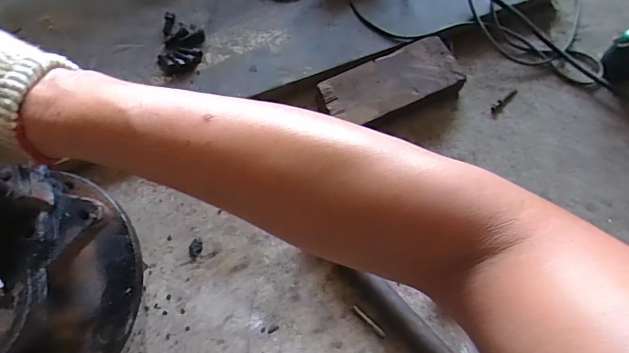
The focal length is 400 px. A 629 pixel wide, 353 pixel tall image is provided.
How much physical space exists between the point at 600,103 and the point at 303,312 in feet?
1.82

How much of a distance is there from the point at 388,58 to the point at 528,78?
237mm

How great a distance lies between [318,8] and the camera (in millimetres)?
697

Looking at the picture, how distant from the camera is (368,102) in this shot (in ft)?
2.01

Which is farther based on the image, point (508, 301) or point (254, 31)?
point (254, 31)

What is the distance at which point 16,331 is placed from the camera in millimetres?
351

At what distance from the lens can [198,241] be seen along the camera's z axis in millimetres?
591

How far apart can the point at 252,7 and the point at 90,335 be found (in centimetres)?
55.3

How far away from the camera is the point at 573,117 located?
62.7cm

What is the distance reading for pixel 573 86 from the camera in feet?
2.15

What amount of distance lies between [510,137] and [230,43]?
0.47 meters

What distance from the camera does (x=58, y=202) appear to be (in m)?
0.40

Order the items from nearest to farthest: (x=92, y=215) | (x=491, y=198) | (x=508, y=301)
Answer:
(x=508, y=301) → (x=491, y=198) → (x=92, y=215)

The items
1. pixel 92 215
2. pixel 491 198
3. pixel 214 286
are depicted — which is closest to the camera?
pixel 491 198

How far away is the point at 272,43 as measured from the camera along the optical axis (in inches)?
26.53

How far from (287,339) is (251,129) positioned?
0.41 meters

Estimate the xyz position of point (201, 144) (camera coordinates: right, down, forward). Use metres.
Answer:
(-0.058, -0.016, 0.207)

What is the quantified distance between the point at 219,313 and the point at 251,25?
466mm

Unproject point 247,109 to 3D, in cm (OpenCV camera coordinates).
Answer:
(-3.6, -3.6, 21.9)

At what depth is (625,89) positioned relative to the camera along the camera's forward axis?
624 millimetres

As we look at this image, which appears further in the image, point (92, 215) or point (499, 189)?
point (92, 215)

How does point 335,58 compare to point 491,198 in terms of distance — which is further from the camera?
point 335,58

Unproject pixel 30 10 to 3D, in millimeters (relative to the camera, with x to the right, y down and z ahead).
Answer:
(-503, -295, 715)
